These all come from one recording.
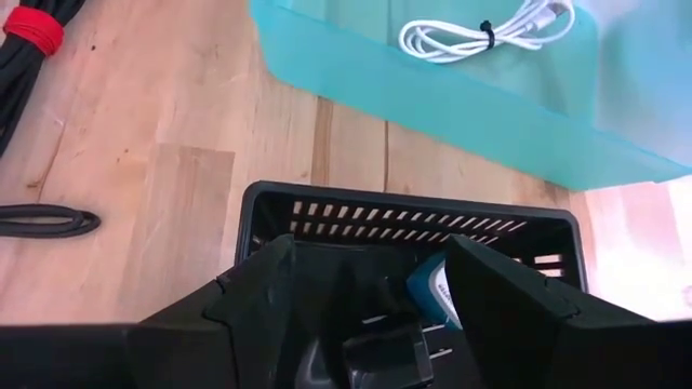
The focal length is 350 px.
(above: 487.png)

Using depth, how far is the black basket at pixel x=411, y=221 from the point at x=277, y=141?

91mm

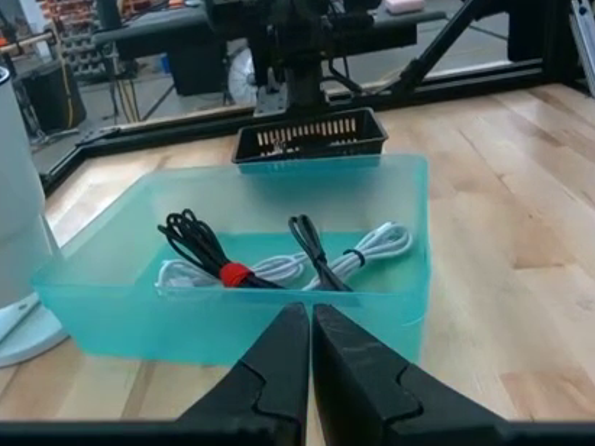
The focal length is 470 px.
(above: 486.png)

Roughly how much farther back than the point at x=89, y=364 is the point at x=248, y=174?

105mm

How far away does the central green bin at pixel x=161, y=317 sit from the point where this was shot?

285mm

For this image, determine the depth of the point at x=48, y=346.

330mm

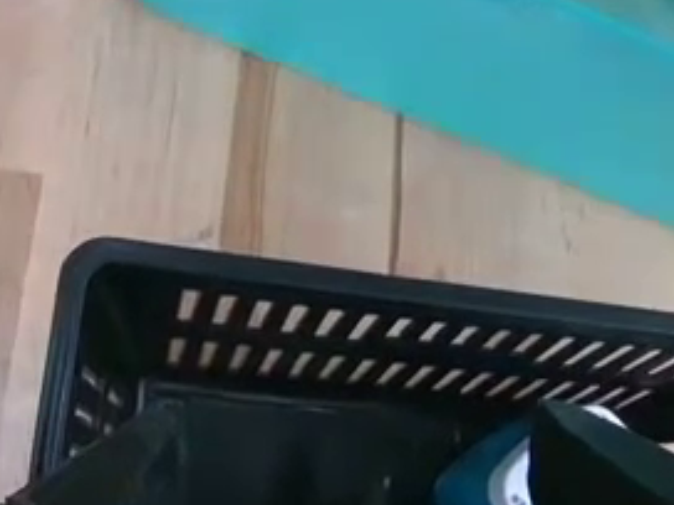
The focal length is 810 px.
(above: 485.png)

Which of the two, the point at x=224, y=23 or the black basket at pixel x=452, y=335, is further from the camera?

the point at x=224, y=23

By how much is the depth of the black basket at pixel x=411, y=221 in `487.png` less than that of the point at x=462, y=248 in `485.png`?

50mm

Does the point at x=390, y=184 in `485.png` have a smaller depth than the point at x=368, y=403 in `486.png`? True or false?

false

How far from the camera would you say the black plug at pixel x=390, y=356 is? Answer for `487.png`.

152mm

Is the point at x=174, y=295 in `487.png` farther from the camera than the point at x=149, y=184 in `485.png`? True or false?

false

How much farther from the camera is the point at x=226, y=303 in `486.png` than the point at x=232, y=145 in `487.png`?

67mm

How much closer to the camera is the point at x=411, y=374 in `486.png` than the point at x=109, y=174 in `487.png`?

109mm

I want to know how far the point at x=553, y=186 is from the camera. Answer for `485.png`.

230mm

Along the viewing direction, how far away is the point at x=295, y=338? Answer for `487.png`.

175mm

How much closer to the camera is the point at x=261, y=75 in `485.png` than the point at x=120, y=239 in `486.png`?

177mm

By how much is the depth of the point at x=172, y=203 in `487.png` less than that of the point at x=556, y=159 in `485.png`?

38mm

